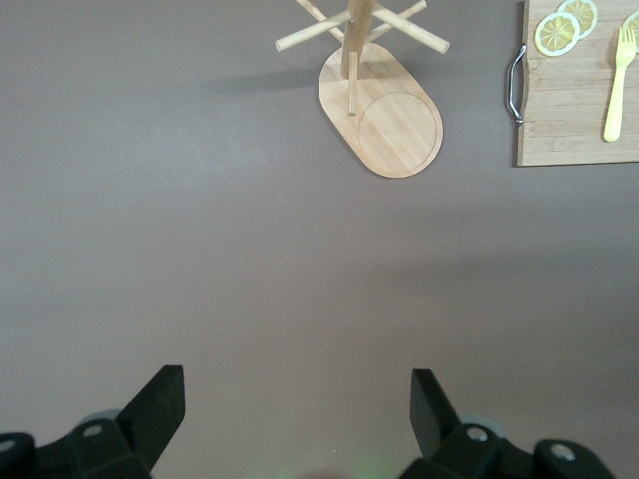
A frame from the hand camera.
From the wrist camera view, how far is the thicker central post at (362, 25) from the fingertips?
~13.6 in

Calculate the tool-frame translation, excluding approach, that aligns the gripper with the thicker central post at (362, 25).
right 1.9 in, up 10.0 in

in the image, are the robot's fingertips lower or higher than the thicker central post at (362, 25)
lower

